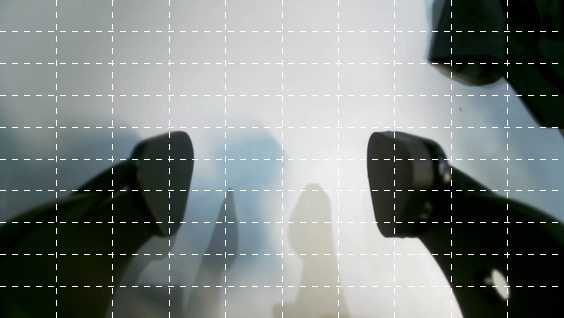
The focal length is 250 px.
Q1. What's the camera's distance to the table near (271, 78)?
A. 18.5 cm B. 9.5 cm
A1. A. 18.5 cm

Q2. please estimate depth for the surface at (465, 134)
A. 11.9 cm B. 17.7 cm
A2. B. 17.7 cm

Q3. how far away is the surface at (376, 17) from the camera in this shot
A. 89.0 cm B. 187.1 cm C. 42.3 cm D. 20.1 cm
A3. D. 20.1 cm

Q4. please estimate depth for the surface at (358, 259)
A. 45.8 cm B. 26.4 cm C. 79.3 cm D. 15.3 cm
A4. D. 15.3 cm

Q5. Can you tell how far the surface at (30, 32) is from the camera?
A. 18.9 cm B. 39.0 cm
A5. A. 18.9 cm

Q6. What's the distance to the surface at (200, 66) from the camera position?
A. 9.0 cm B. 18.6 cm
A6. B. 18.6 cm

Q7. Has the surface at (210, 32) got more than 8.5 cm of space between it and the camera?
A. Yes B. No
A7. A. Yes

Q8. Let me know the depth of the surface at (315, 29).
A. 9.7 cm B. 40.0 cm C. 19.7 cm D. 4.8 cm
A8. C. 19.7 cm

